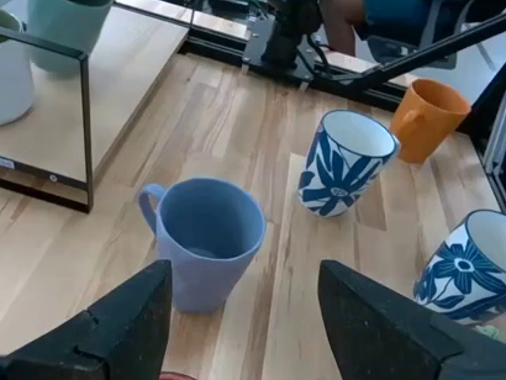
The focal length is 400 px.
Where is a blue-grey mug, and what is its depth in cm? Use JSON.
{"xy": [209, 241], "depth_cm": 39.2}
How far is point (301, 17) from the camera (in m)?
0.617
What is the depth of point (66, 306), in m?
0.347
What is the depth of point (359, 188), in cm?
45.0
